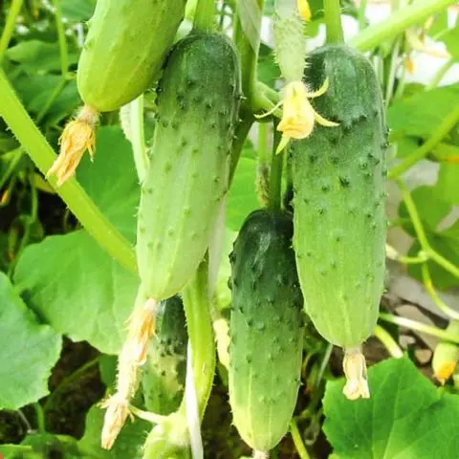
A grasp on the hanging cucumber at 341,206 requires a jaw opening of about 2.7 centimetres.
The breadth of the dried yellow flower at 298,113 is about 2.5 centimetres.
The thick green stem at 201,334 measures 0.8 centimetres across.
The longest measurement of the hanging cucumber at 341,206 is around 11.1 centimetres.
